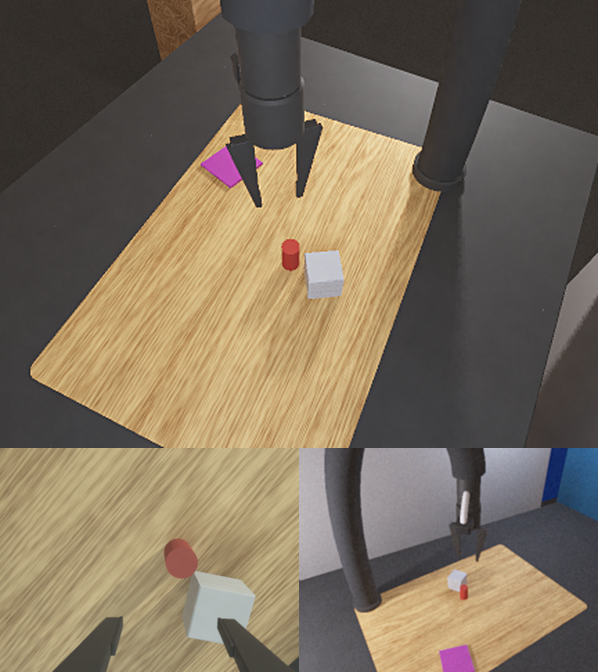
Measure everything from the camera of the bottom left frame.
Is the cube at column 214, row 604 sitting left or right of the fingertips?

Right

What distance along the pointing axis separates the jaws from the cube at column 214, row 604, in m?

0.110 m

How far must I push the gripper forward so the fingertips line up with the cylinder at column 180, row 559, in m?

0.112 m

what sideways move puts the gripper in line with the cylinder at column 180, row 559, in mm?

Right by 12 mm

